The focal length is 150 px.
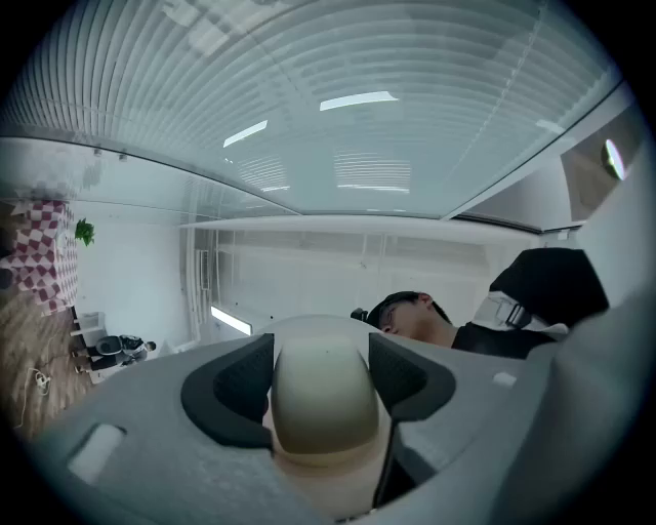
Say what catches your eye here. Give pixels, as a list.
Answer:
- plate (325, 395)

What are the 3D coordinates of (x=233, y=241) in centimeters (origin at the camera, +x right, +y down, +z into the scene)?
(-211.3, -44.6, 325.7)

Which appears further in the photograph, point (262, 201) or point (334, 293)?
point (334, 293)

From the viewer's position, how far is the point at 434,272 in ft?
6.41

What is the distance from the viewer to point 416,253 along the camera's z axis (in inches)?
79.90

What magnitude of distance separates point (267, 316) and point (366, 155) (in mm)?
3279

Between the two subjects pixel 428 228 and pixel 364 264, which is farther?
pixel 364 264

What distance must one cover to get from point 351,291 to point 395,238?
1.06 m

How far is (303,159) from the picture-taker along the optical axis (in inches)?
18.52

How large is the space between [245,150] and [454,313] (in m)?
2.90

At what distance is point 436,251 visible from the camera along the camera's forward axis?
6.329 feet

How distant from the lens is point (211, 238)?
326.7 centimetres

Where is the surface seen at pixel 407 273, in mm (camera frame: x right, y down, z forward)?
(1211, 184, 2092)

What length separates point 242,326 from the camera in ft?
7.87

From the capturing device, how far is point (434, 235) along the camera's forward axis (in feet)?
5.25

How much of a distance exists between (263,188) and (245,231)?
277.6cm

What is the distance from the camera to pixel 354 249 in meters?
2.35

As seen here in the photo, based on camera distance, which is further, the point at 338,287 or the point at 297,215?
the point at 338,287
